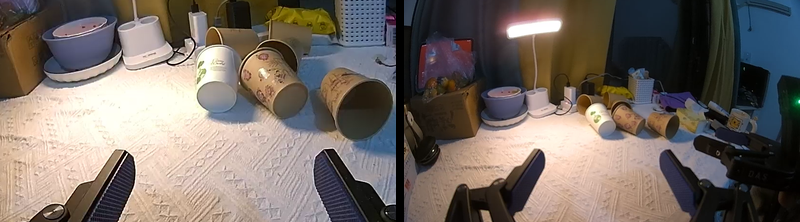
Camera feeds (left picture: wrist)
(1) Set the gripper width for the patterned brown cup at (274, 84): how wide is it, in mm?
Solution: 59mm
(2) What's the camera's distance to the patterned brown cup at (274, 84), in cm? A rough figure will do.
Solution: 35cm
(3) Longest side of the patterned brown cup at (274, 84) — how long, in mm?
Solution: 102mm
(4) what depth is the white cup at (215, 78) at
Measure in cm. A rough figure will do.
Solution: 38cm
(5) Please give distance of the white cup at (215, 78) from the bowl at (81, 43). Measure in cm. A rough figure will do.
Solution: 29cm
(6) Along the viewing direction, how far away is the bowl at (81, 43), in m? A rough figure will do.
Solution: 0.51m
